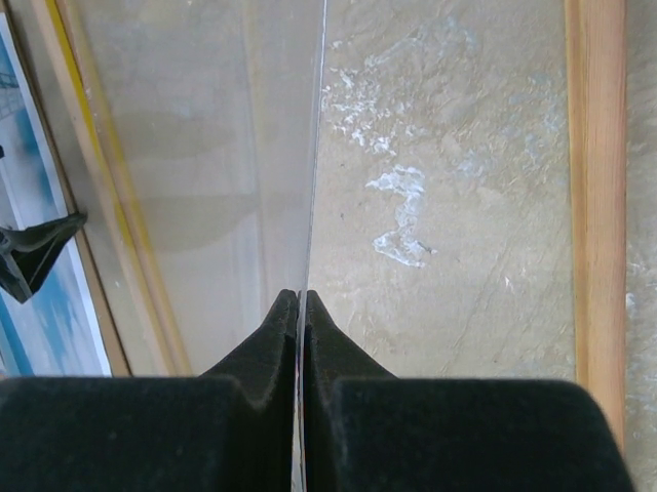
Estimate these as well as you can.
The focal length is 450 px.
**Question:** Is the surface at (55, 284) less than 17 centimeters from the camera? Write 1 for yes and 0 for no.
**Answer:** 0

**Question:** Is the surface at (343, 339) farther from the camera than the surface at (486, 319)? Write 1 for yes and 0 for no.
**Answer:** 0

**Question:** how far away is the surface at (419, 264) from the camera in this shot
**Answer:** 26.4 centimeters

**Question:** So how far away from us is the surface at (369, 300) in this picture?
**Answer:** 28.6 centimeters

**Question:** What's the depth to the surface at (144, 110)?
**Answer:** 31.0 centimeters

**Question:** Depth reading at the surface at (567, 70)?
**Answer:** 20.2 centimeters

